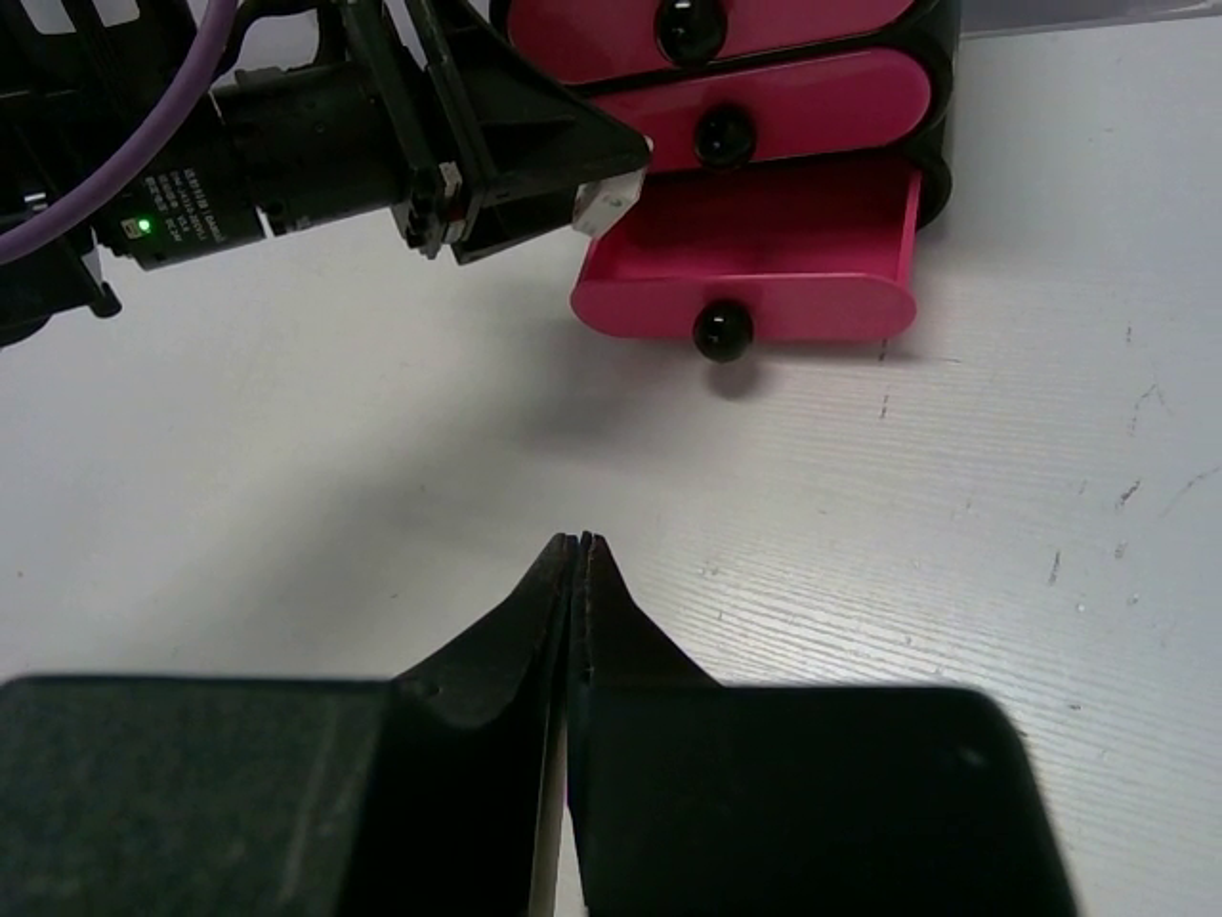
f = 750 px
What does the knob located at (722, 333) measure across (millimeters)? 29 mm
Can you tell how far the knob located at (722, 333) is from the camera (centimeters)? 36.8 cm
